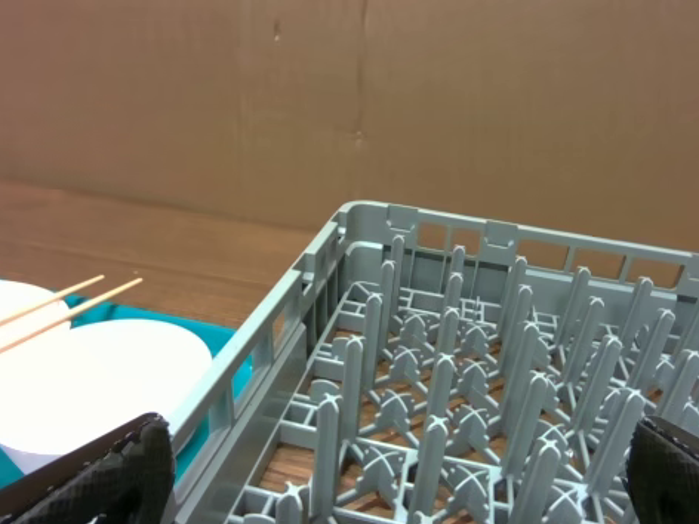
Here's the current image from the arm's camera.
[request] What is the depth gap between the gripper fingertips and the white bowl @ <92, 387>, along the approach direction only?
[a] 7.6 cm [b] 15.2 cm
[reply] [b] 15.2 cm
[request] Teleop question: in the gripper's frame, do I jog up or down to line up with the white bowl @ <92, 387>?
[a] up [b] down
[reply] [b] down
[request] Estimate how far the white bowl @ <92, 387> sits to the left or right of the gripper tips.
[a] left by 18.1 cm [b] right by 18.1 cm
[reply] [a] left by 18.1 cm
